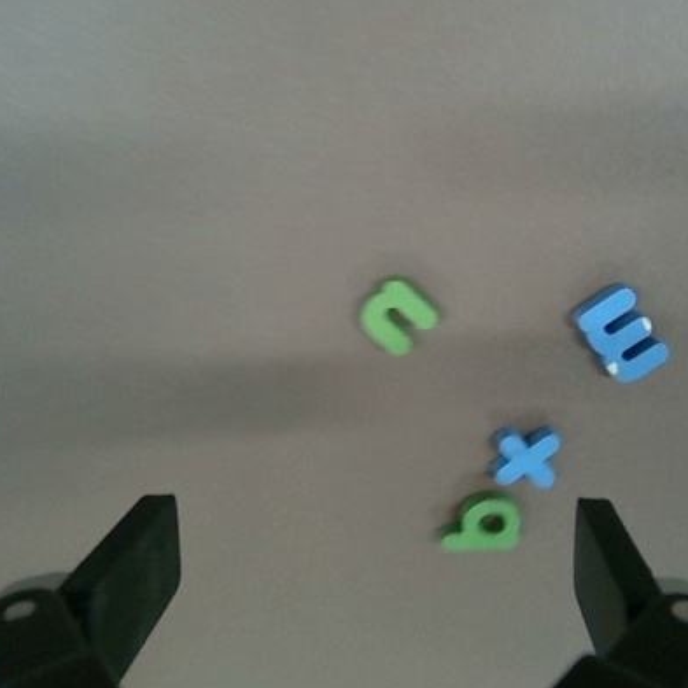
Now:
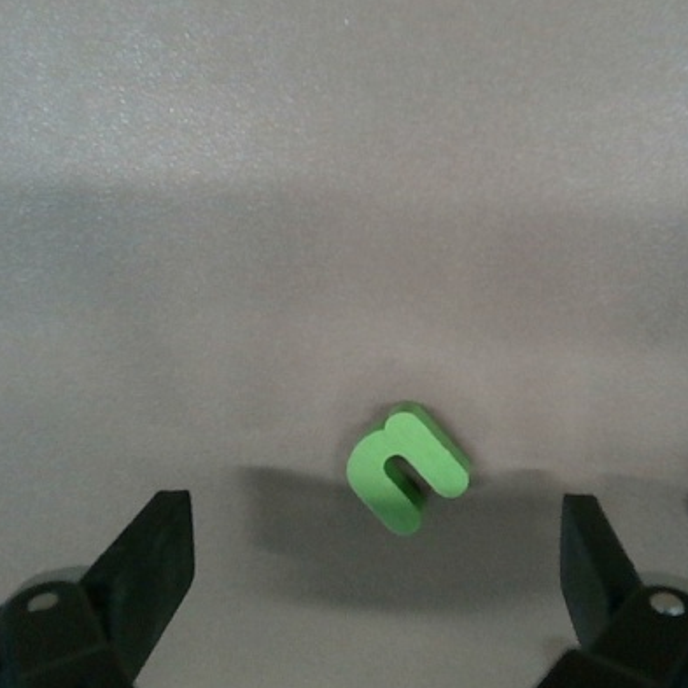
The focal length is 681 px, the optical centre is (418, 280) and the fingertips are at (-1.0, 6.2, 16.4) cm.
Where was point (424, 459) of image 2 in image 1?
[409, 308]
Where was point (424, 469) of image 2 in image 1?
[410, 313]
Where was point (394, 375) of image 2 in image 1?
[385, 260]
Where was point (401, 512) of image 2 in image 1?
[396, 340]
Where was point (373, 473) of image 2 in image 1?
[376, 320]
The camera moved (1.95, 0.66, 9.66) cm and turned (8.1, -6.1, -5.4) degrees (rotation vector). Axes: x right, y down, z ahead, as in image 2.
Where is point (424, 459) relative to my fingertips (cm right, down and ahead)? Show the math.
Same point in image 1: (409, 308)
Lens distortion: small
Corrected for the turn = (409, 308) rotated by (-8.1, 6.1, 5.4) degrees = (475, 408)
Parallax in x = 475 − 424 = 51 px
Pixels from centre = 475 − 418 = 57 px
Depth = (focal length × move right − pixels from centre × move ahead) ÷ parallax = (681 × 1.95 − 57 × 9.66) ÷ 51 = (1327.95 − 550.62) ÷ 51 = 777.33 ÷ 51 = 15.2 cm
Right of the camera = (x − centre x) × depth ÷ focal length = (424 − 418) × 15.2 ÷ 681 = 0.1 cm
Down from the camera = (y − centre y) × depth ÷ focal length = (459 − 280) × 15.2 ÷ 681 = 4.0 cm
From the fingertips = (right, down, depth) − fingertips = (0.1, 4.0, 15.2) − (-1.0, 6.2, 16.4) = (1.1, -2.2, -1.2) cm
Would the fingertips close on that exact spot? no
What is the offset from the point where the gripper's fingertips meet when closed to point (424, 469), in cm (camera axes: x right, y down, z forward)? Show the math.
Same point in image 1: (410, 313)
Lens distortion: small
Corrected for the turn = (410, 313) rotated by (-8.1, 6.1, 5.4) degrees = (475, 414)
Parallax in y = 414 − 469 = -55 px
Pixels from centre = 414 − 280 = 134 px
Depth = (focal length × move down − pixels from centre × move ahead) ÷ parallax = (681 × 0.66 − 134 × 9.66) ÷ (-55) = (449.46 − 1294.44) ÷ (-55) = -844.98 ÷ (-55) = 15.4 cm
Right of the camera = (x − centre x) × depth ÷ focal length = (424 − 418) × 15.4 ÷ 681 = 0.1 cm
Down from the camera = (y − centre y) × depth ÷ focal length = (469 − 280) × 15.4 ÷ 681 = 4.3 cm
From the fingertips = (right, down, depth) − fingertips = (0.1, 4.3, 15.4) − (-1.0, 6.2, 16.4) = (1.1, -1.9, -1.0) cm
Would the fingertips close on that exact spot? no
